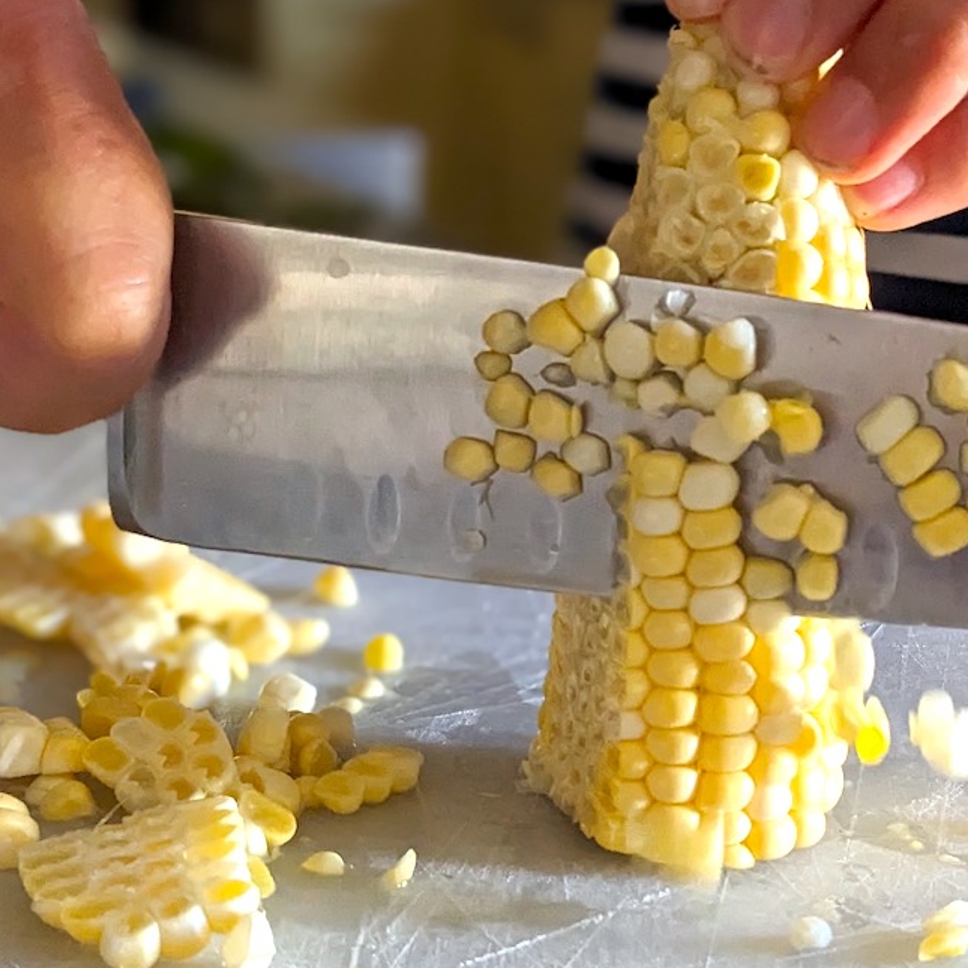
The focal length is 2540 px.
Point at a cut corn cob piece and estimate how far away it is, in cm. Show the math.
Position in the image: (692, 646)
Edge pixels: (685, 869), (721, 42)
Apparent span = sqrt((721 - 685)**2 + (869 - 42)**2) = 828 px
True span ~ 12.0 cm
Depth = focal length * true span / apparent span = 2540 * 12.0 / 828 = 36.8 cm
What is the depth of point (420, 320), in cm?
37.2
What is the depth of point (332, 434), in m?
0.38
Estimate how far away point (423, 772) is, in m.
0.40
